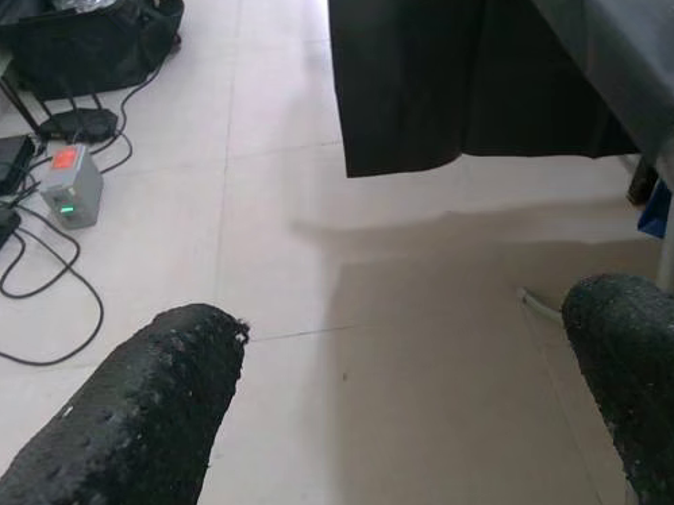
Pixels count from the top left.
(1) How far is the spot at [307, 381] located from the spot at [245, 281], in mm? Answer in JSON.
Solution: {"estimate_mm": 259}
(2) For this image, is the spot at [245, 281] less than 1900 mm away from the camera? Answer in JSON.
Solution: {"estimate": true}
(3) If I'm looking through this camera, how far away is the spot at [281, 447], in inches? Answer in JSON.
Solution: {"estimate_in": 33.3}
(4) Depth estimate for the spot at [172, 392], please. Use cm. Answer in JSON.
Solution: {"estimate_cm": 7.4}
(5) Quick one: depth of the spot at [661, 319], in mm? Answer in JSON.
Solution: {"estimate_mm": 77}
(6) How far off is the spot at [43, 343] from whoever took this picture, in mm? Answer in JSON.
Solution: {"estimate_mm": 1034}
